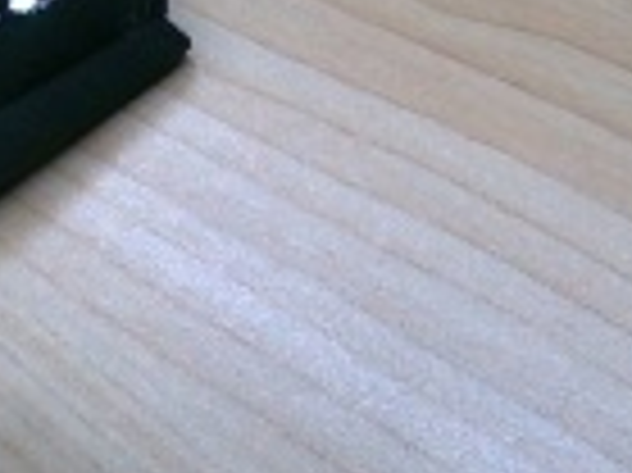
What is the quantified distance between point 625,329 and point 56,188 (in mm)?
73

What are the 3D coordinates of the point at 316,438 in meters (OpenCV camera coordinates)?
(0.000, 0.023, 0.109)

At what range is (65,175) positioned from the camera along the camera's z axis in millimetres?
128

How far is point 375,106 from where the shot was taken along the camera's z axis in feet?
0.450

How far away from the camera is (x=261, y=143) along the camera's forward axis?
13.3 cm

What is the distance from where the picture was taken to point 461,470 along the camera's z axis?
107 millimetres

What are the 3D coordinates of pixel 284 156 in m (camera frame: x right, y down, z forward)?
(-0.004, -0.010, 0.132)

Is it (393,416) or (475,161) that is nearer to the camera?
(393,416)

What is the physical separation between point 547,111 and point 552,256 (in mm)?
24

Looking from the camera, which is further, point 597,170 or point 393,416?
point 597,170

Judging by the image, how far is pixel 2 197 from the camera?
0.412 ft

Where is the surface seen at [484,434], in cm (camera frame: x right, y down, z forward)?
(1.9, 2.2, 11.0)

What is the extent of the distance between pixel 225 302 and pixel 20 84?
0.131 ft

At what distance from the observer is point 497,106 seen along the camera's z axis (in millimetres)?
138

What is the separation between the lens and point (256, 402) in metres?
0.111

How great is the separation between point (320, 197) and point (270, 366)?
0.025 metres

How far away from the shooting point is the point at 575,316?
0.120 m

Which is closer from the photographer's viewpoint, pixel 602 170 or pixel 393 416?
pixel 393 416

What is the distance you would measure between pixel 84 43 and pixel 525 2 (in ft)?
0.210

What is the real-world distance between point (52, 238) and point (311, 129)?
0.122 ft

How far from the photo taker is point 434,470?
107 millimetres
